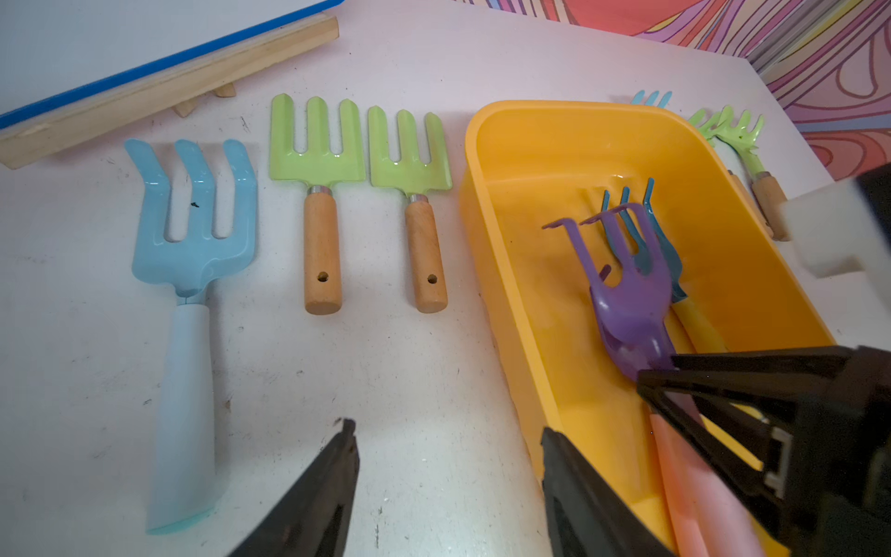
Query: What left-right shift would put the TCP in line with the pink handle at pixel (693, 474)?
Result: Close to 156 mm to the right.
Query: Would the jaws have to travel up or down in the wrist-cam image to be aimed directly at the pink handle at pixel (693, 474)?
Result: Down from the camera's view.
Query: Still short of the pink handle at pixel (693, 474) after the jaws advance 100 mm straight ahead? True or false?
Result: false
